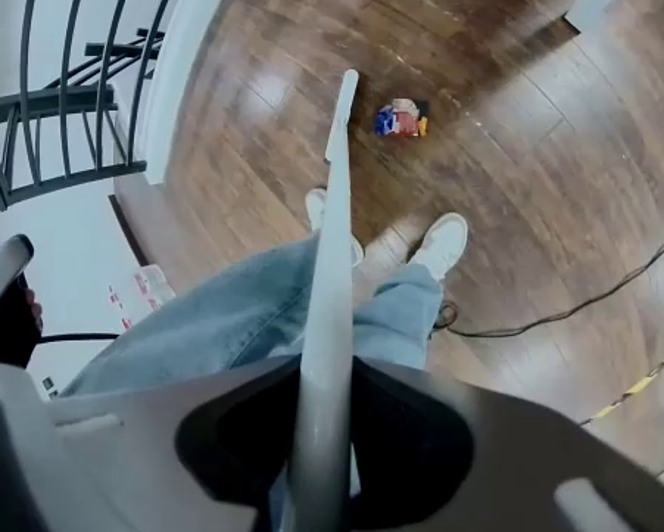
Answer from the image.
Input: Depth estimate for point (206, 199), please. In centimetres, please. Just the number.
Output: 98.9
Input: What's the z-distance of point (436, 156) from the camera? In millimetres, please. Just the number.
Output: 472
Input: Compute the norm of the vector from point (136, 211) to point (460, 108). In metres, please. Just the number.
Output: 2.552
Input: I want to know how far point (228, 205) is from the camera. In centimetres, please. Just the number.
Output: 91.6
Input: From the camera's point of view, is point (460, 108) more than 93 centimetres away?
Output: no
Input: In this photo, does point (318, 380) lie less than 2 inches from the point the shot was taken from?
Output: no
